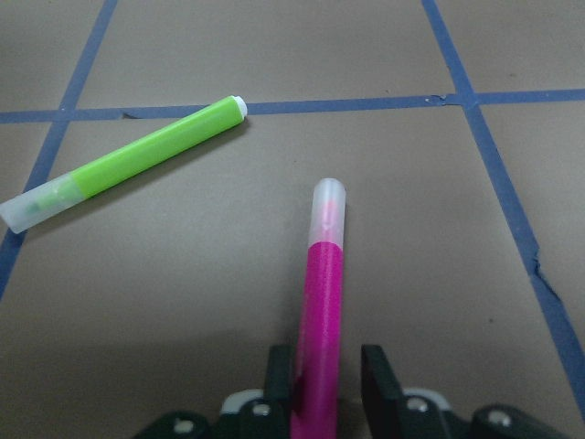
quick q: the point at column 513, row 142 farther from cam than the point at column 237, row 350? Return JSON.
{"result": true}
Depth check: is the point at column 75, row 213 in front of the point at column 570, row 419 from the camera's point of view? Return JSON.
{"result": false}
How distant is the point at column 75, row 213 from the point at column 513, row 142? Give it in millimetres. Roughly is fine. Return JSON.
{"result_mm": 232}
I want the one farther from the camera, the point at column 59, row 419 or the point at column 70, row 121. Return JSON.
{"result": "point at column 70, row 121"}
Now find how far the point at column 59, row 419 is from the point at column 476, row 110. Give it in millimetres. Roughly is fine. Return JSON.
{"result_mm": 253}
